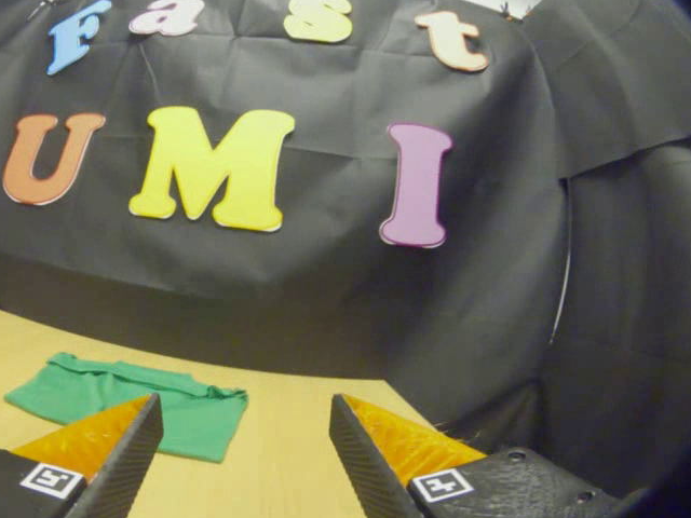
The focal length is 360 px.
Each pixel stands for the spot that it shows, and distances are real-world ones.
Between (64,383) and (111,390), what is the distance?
87 mm

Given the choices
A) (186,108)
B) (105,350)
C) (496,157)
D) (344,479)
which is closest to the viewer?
(344,479)

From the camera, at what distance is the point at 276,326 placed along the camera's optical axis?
0.728 m

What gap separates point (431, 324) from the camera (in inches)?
30.71

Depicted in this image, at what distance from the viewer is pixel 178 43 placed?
2.253 ft

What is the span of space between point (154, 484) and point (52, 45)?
1.334 meters

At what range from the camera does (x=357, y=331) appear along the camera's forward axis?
76.7cm

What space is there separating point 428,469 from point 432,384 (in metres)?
0.761

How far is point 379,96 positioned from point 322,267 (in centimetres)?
49.4

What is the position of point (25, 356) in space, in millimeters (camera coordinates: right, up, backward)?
(-595, -233, -425)

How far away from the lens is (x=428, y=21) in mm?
803

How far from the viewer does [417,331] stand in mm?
784

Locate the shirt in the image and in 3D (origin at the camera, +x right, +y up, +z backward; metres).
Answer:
(129,389), at (-0.349, -0.261, -0.463)

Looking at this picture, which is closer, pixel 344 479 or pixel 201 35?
pixel 344 479

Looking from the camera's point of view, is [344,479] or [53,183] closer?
[344,479]

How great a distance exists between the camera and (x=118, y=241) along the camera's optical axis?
637 millimetres

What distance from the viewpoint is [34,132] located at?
0.591 meters

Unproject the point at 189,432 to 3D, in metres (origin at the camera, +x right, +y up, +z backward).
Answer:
(-0.208, -0.294, -0.409)
